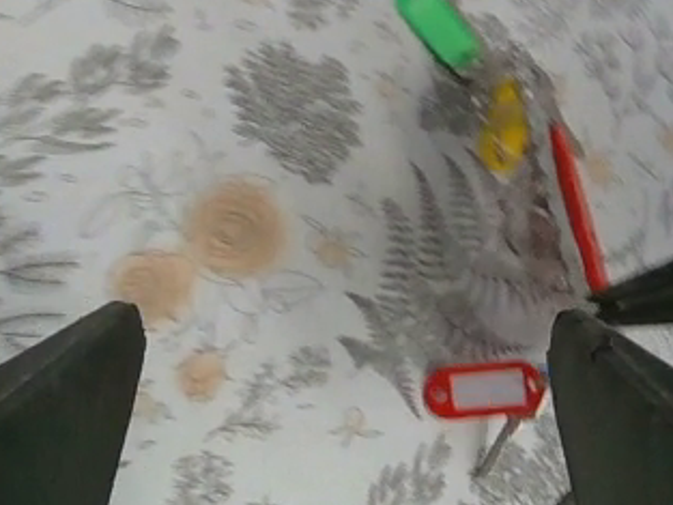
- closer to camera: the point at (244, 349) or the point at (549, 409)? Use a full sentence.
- Looking at the point at (244, 349) and the point at (549, 409), what sits nearer the lens is the point at (244, 349).
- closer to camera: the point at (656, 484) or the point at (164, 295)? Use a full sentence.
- Looking at the point at (656, 484) and the point at (164, 295), what sits nearer the lens is the point at (656, 484).
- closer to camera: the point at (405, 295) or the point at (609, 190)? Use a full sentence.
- Looking at the point at (405, 295) and the point at (609, 190), what sits nearer the lens is the point at (405, 295).
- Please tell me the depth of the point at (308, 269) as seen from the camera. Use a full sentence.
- The point at (308, 269) lies at roughly 341mm from the camera.
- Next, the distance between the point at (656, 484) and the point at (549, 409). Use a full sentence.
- A string stretched from the point at (656, 484) to the point at (549, 409) would measure 295mm.
